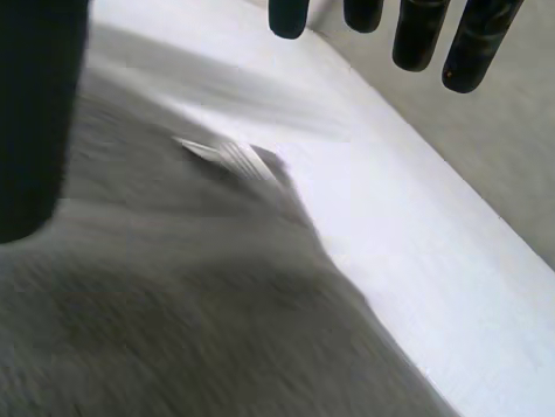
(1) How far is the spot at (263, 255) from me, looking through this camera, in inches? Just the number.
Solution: 11.3
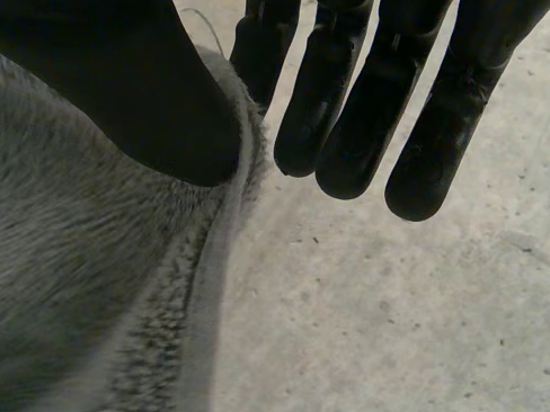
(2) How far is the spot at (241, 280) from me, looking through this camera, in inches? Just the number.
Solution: 24.7
